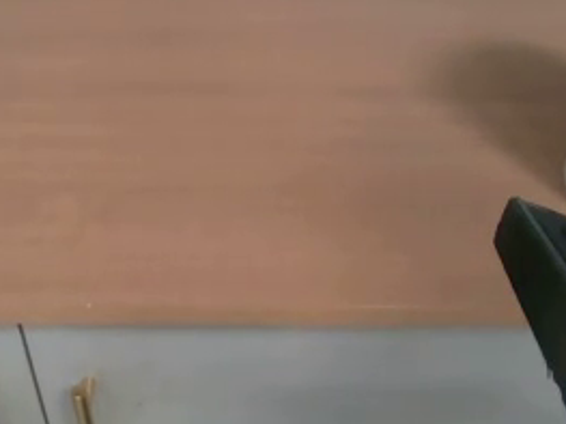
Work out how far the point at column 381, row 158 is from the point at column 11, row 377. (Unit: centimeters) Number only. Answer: 30.0
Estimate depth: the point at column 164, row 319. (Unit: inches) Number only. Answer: 15.4
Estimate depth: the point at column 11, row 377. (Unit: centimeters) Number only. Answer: 43.1
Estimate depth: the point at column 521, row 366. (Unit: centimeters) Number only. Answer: 44.7
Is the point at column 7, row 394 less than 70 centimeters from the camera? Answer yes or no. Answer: Yes.
